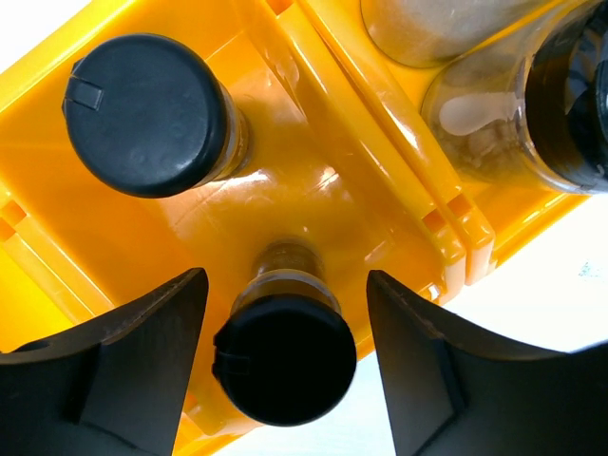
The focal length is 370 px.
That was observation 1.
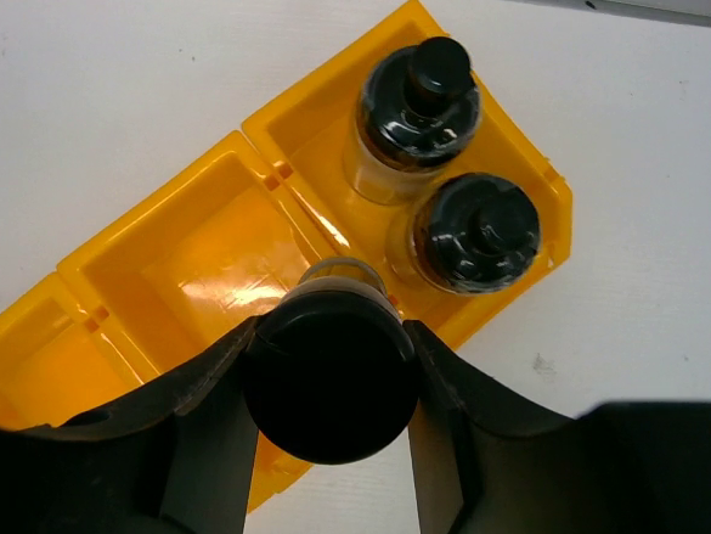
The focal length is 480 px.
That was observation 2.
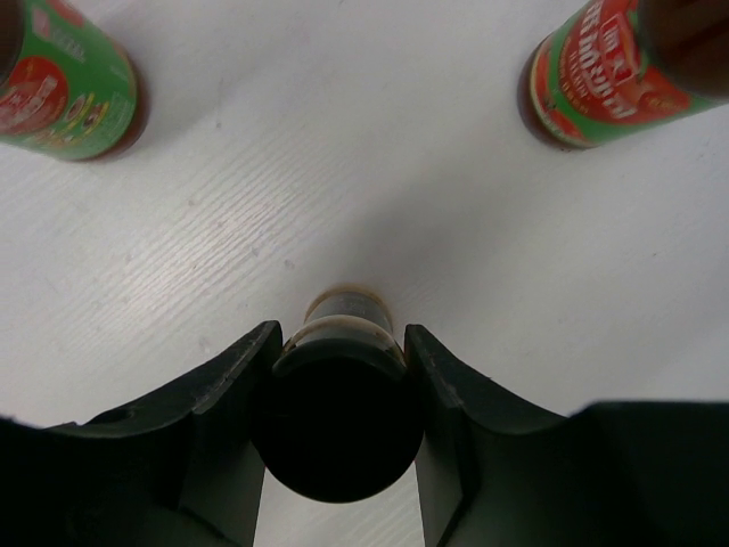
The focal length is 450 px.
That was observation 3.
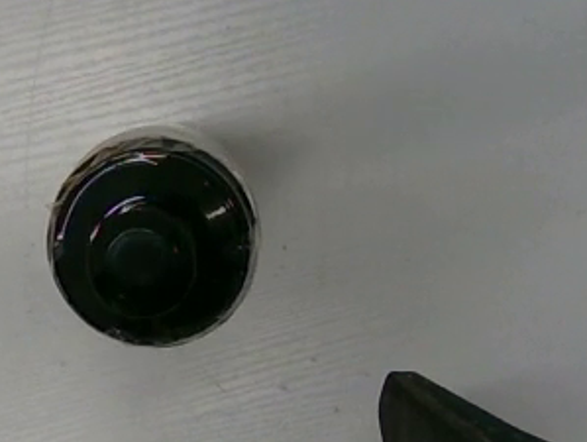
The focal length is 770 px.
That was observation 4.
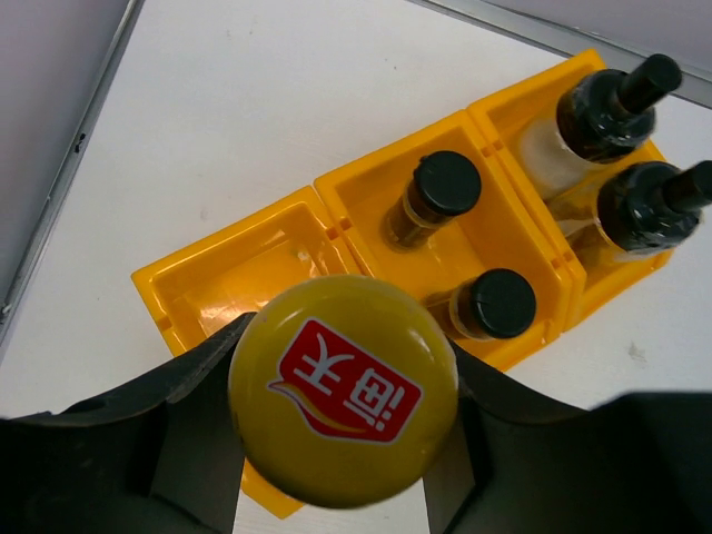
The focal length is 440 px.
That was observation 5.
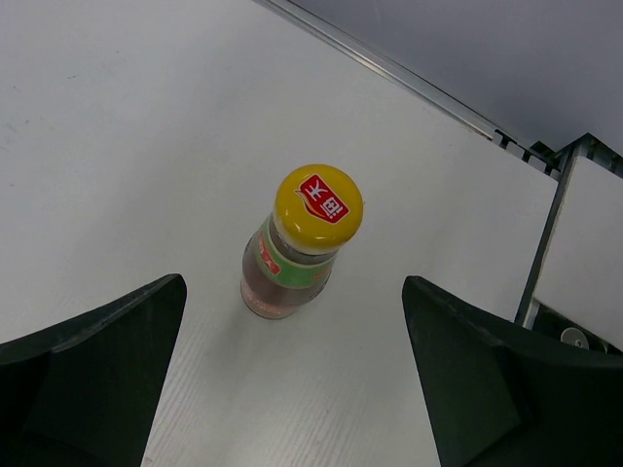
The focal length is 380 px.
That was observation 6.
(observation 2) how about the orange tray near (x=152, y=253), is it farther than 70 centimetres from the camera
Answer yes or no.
No.
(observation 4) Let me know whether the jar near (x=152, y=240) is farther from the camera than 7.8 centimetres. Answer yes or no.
Yes.
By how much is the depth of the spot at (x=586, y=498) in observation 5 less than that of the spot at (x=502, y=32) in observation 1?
10.9 centimetres.
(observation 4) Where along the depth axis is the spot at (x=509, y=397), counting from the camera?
33.4 centimetres.
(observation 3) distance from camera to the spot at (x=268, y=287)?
20.0 centimetres.
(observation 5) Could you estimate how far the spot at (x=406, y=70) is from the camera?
38.4 centimetres.
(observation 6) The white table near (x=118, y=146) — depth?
31.9 centimetres.
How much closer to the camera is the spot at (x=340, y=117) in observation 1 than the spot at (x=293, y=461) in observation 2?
15.4 centimetres.
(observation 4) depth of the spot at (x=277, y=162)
31.0 centimetres.
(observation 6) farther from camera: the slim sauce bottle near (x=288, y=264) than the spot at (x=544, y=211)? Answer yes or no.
No.
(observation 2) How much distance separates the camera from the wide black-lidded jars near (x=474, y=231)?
20.6 centimetres.
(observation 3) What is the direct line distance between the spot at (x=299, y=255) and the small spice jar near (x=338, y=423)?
10.8 centimetres.
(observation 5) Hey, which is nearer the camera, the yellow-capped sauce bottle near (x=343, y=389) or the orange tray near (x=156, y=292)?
The yellow-capped sauce bottle.
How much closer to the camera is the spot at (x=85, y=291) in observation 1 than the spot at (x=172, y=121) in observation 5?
21.6 centimetres.
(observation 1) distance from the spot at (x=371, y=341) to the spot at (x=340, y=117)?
10.2 centimetres.
